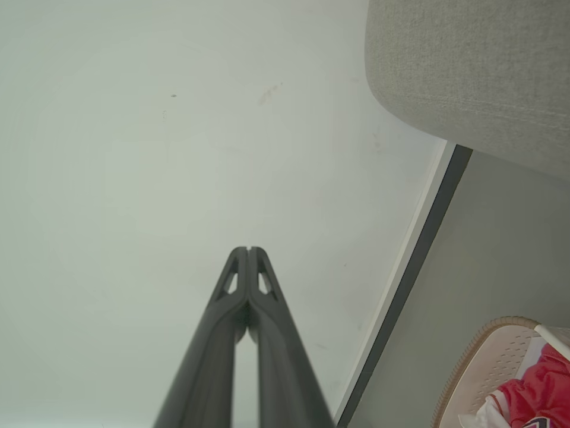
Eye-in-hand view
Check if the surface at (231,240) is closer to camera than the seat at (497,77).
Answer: No
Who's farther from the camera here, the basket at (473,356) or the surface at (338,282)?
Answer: The surface at (338,282), I'd say.
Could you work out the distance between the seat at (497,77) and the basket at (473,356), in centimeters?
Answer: The distance is about 35.6 centimeters.
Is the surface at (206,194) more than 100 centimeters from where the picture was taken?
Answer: No
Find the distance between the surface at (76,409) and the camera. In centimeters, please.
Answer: 74.7 centimeters from the camera.
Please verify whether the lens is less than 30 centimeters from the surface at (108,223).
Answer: No
